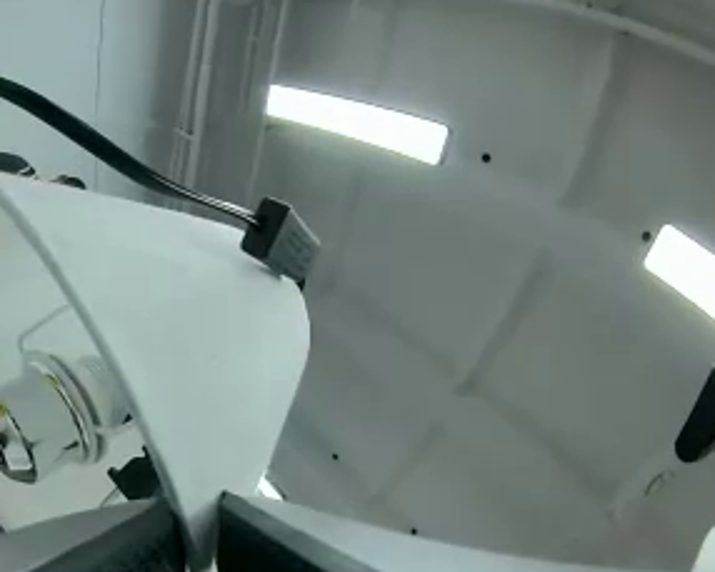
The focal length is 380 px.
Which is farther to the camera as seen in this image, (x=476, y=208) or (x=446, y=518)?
(x=446, y=518)

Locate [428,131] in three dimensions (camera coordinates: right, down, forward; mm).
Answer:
(369, -735, 1872)

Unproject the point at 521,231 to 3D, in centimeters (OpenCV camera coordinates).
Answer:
(106.6, -35.0, 258.1)

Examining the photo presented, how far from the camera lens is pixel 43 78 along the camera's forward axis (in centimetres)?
191.4

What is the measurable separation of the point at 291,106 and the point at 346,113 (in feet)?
1.34

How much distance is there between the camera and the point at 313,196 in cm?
338.3

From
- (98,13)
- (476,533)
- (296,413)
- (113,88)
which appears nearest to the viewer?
(98,13)

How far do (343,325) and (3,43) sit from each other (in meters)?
3.57

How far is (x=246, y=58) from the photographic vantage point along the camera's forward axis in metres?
2.83

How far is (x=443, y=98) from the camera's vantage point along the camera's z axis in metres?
2.61

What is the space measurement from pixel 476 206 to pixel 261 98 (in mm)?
1875

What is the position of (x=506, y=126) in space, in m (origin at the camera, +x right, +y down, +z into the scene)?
(0.984, -0.991, 2.463)

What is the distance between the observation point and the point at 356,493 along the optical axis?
367.4 centimetres

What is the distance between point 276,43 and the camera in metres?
2.43

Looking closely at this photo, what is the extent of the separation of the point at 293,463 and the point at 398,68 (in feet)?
12.61

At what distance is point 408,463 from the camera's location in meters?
3.36

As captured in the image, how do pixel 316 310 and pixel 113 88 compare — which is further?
pixel 316 310

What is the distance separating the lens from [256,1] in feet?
8.65

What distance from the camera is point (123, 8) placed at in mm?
2191

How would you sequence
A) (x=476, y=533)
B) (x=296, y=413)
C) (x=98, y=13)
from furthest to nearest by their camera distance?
(x=296, y=413) → (x=476, y=533) → (x=98, y=13)

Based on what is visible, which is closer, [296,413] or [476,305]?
[476,305]

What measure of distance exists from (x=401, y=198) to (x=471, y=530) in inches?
110.28

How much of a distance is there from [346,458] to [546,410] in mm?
1927
